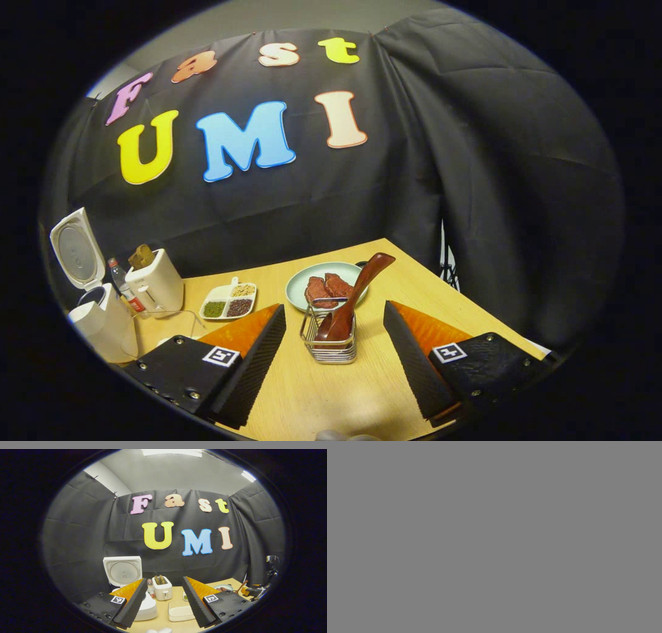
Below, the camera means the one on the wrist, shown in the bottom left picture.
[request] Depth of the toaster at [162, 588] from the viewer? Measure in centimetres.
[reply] It's about 51.1 centimetres away.
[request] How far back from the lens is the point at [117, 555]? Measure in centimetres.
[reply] It's about 90.4 centimetres away.
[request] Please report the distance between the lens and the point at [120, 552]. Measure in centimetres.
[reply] Looks like 90.7 centimetres.
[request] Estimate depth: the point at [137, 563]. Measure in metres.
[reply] It's 0.513 metres away.
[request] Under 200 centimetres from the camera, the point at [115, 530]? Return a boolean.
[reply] true
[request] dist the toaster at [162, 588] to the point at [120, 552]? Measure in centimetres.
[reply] Somewhere around 69.9 centimetres.
